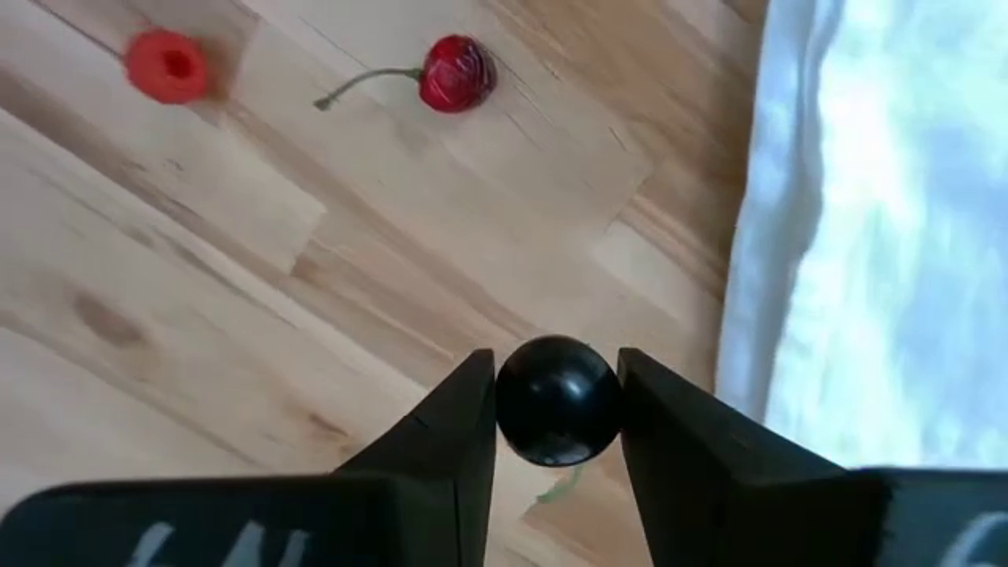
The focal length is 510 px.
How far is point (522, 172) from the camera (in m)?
0.18
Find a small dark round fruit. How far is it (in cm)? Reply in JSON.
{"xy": [558, 383], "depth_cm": 9.1}
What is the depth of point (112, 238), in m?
0.21
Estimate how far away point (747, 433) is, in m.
0.07
